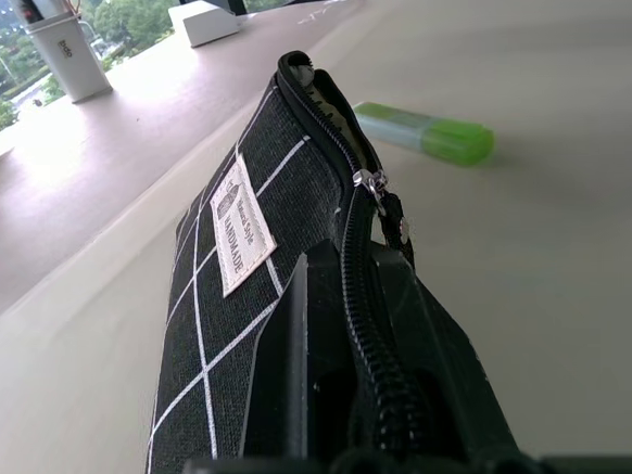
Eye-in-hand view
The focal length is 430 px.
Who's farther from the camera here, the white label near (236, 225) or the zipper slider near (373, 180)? the white label
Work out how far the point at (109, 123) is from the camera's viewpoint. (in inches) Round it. 18 in
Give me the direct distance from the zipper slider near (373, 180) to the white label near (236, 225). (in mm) 67 mm
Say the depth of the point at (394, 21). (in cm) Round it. 49 cm
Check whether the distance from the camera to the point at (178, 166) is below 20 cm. nope
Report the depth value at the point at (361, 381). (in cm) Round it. 6 cm
